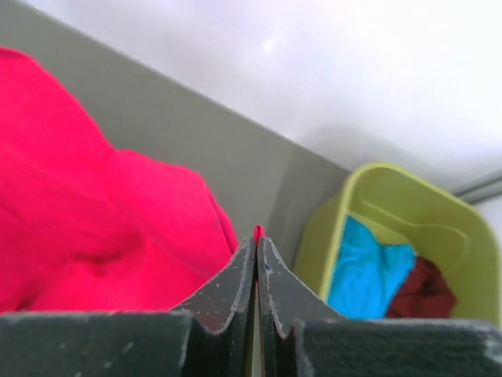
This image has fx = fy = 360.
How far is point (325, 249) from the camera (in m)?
0.452
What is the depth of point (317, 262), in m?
0.463
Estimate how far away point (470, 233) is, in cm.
57.0
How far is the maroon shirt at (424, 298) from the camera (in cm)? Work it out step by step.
Actual span ≈ 8.3 cm
Opposite edges: (401, 285), (450, 313)
Span in pixels = √((450 − 401)² + (313 − 285)²) = 56 px
Depth = focal length × actual span ÷ span in pixels = 360 × 8.3 ÷ 56 = 53.4 cm
